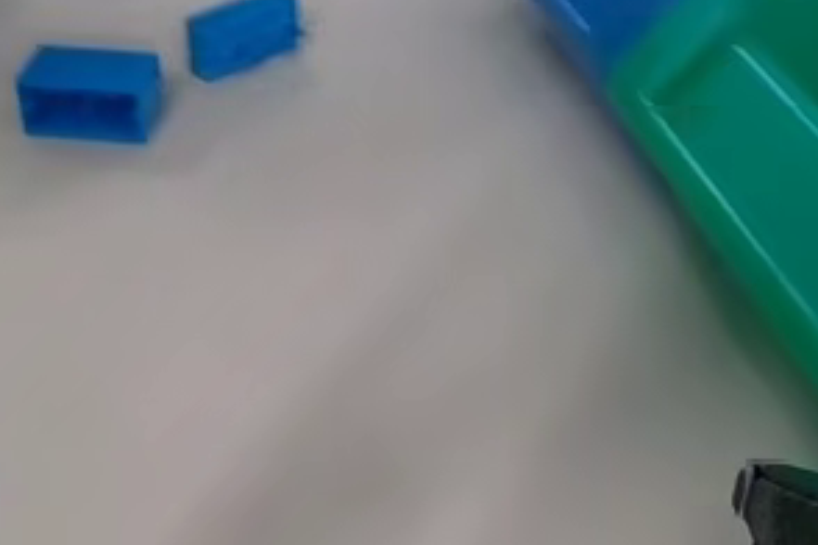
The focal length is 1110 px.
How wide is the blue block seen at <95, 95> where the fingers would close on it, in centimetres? 2.2
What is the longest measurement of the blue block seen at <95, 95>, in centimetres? 3.4
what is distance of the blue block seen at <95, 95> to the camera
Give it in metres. 0.263
